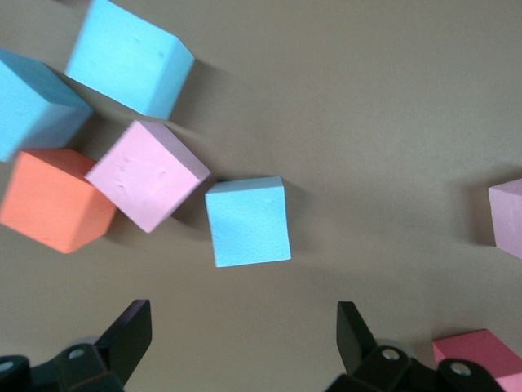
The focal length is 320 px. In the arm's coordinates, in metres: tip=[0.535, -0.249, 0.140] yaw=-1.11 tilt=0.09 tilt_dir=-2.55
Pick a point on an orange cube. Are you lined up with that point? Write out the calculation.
Orange cube: at (51, 206)
Spot straight below the gripper: (249, 259)
Error right in the image ~ -0.151 m
Error up in the image ~ 0.046 m
Image right, in the arm's axes = (cos(yaw), sin(yaw)) = (cos(-1.11), sin(-1.11)) = (0.445, -0.896)
Image up, in the arm's axes = (-sin(yaw), cos(yaw)) = (0.896, 0.445)
Move = error right * image right + error up * image up = -0.151 * (0.445, -0.896) + 0.046 * (0.896, 0.445) = (-0.026, 0.156) m
New position = tip + move = (0.535, -0.249) + (-0.026, 0.156) = (0.509, -0.093) m
Distance to move = sqrt((-0.026)**2 + 0.156**2) = 0.158 m
Lined up (within 0.02 m)? 0.158 >= 0.02, so no
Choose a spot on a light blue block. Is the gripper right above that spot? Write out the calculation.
Light blue block: at (127, 59)
Spot straight below the gripper: (249, 259)
Error right in the image ~ -0.082 m
Error up in the image ~ 0.150 m
Image right, in the arm's axes = (cos(yaw), sin(yaw)) = (cos(-1.11), sin(-1.11)) = (0.445, -0.896)
Image up, in the arm's axes = (-sin(yaw), cos(yaw)) = (0.896, 0.445)
Move = error right * image right + error up * image up = -0.082 * (0.445, -0.896) + 0.150 * (0.896, 0.445) = (0.098, 0.140) m
New position = tip + move = (0.535, -0.249) + (0.098, 0.140) = (0.633, -0.109) m
Distance to move = sqrt(0.098**2 + 0.140**2) = 0.171 m
Lined up (within 0.02 m)? 0.171 >= 0.02, so no
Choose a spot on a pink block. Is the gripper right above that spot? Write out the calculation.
Pink block: at (148, 173)
Spot straight below the gripper: (249, 259)
Error right in the image ~ -0.074 m
Error up in the image ~ 0.069 m
Image right, in the arm's axes = (cos(yaw), sin(yaw)) = (cos(-1.11), sin(-1.11)) = (0.445, -0.896)
Image up, in the arm's axes = (-sin(yaw), cos(yaw)) = (0.896, 0.445)
Move = error right * image right + error up * image up = -0.074 * (0.445, -0.896) + 0.069 * (0.896, 0.445) = (0.029, 0.097) m
New position = tip + move = (0.535, -0.249) + (0.029, 0.097) = (0.564, -0.152) m
Distance to move = sqrt(0.029**2 + 0.097**2) = 0.101 m
Lined up (within 0.02 m)? 0.101 >= 0.02, so no
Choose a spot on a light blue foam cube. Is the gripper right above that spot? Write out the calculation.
Light blue foam cube: at (42, 113)
Spot straight below the gripper: (249, 259)
Error right in the image ~ -0.150 m
Error up in the image ~ 0.115 m
Image right, in the arm's axes = (cos(yaw), sin(yaw)) = (cos(-1.11), sin(-1.11)) = (0.445, -0.896)
Image up, in the arm's axes = (-sin(yaw), cos(yaw)) = (0.896, 0.445)
Move = error right * image right + error up * image up = -0.150 * (0.445, -0.896) + 0.115 * (0.896, 0.445) = (0.036, 0.186) m
New position = tip + move = (0.535, -0.249) + (0.036, 0.186) = (0.571, -0.063) m
Distance to move = sqrt(0.036**2 + 0.186**2) = 0.189 m
Lined up (within 0.02 m)? 0.189 >= 0.02, so no
